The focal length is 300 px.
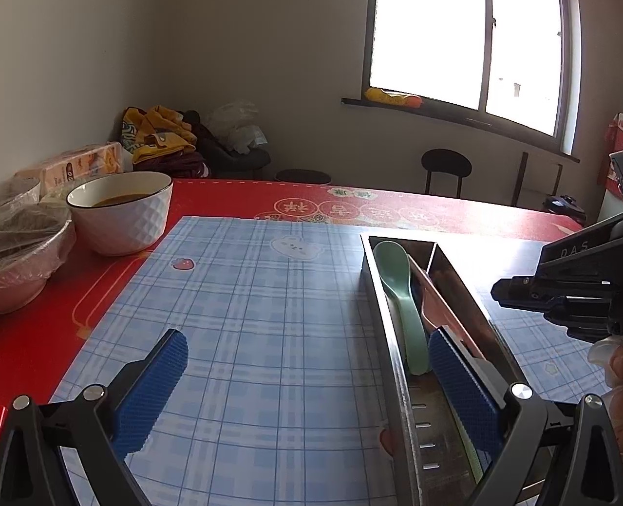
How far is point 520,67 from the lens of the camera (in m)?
1.16

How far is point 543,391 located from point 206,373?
273mm

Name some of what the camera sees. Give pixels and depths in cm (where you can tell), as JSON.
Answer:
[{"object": "green spoon", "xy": [398, 285], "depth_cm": 26.2}, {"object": "stool", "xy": [446, 167], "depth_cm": 121.8}, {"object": "long steel utensil tray", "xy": [405, 387]}]

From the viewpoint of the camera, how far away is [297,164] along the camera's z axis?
49.98 inches

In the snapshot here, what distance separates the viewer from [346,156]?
1264 mm

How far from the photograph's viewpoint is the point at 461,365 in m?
0.08

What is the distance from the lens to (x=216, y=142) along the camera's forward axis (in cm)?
96.2

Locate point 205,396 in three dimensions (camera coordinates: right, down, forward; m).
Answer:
(-0.070, 0.096, 0.175)

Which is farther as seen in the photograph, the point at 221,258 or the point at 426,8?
the point at 426,8

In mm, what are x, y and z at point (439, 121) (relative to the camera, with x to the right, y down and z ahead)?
(595, -602, 1202)

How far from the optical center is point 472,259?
1.234ft

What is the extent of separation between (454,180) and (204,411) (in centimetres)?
142.0

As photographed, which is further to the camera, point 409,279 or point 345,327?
point 409,279

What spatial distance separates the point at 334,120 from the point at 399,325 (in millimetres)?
1154

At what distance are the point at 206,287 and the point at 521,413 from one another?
0.906 ft

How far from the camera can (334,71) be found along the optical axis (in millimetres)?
1101

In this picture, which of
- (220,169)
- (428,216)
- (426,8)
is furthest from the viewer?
(426,8)

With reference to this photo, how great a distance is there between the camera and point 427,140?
1.24 m
